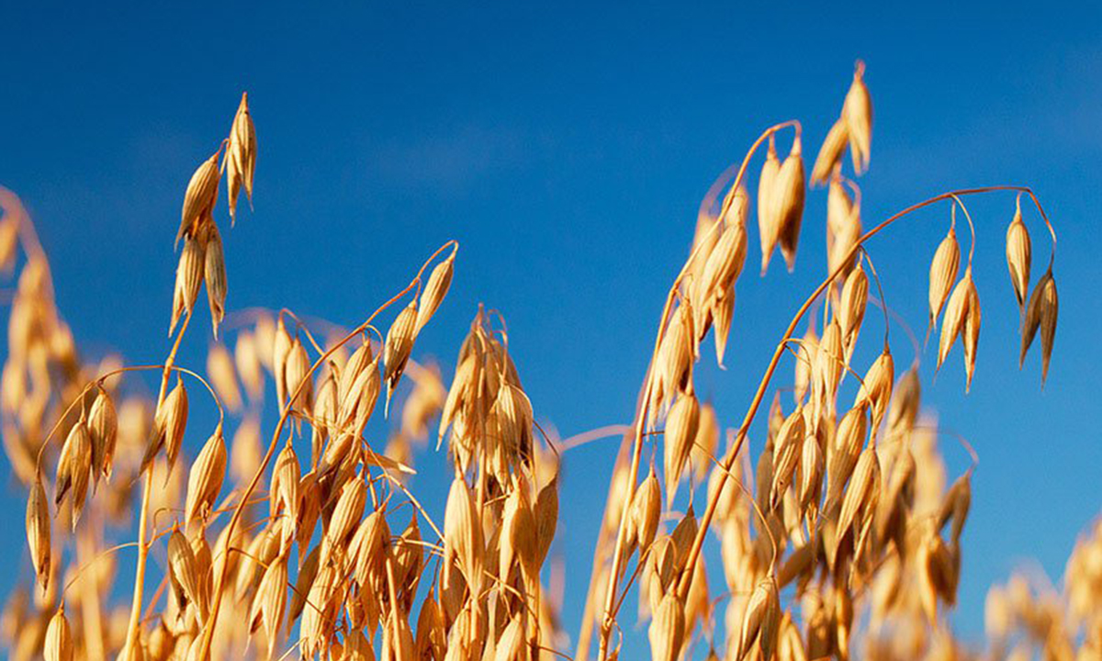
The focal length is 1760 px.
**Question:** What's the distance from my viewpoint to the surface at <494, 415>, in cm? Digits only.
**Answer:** 31

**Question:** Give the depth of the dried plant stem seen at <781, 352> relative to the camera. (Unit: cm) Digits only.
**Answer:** 30

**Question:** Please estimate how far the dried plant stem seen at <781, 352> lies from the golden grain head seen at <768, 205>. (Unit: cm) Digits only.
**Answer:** 3

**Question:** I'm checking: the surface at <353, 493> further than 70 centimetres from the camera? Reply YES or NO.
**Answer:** NO

